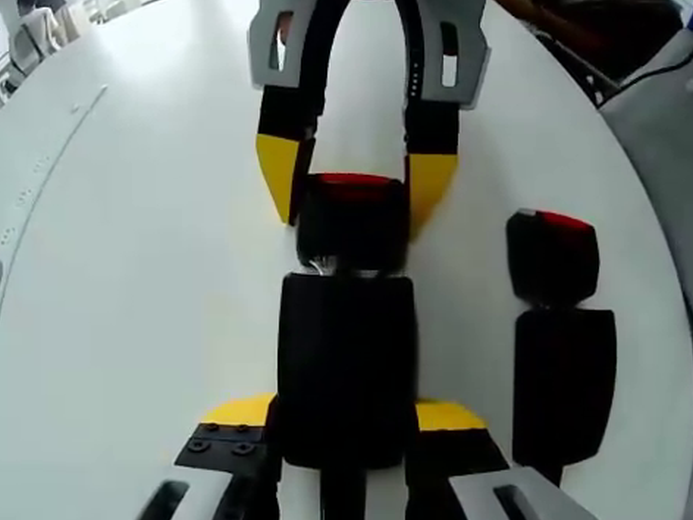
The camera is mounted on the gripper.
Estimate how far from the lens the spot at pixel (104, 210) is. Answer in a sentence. Relative to the camera, the spot at pixel (104, 210) sits at a depth of 16.4 cm.
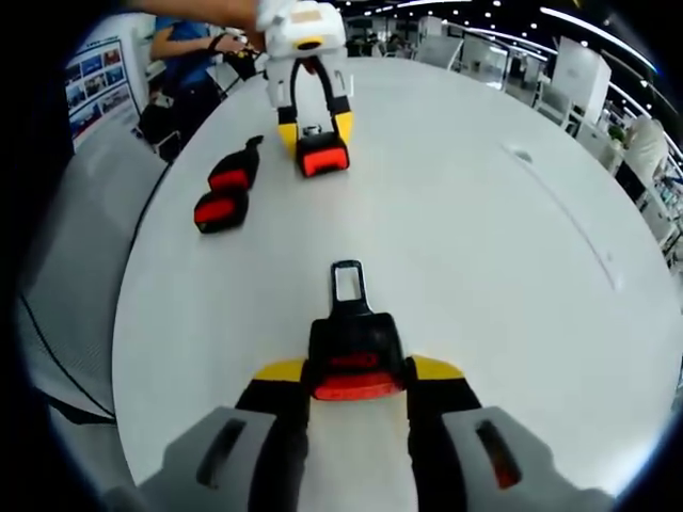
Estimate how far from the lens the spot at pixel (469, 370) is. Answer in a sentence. Relative to the camera, the spot at pixel (469, 370) sits at a depth of 11.8 cm.
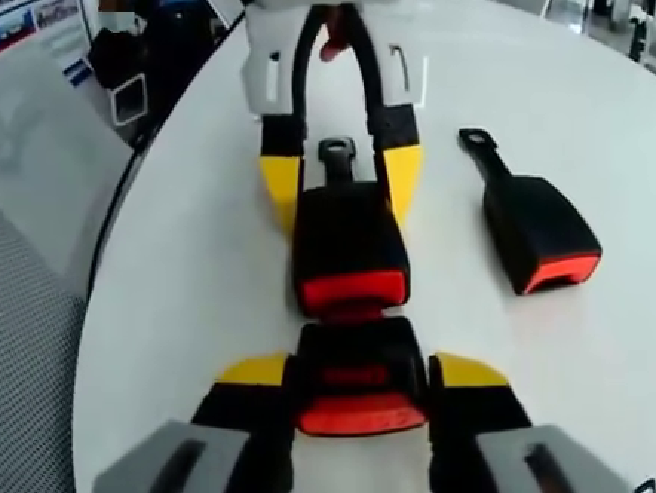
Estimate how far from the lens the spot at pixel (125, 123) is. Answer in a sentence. Relative to the camera, the spot at pixel (125, 123) sits at a depth of 151.4 cm.
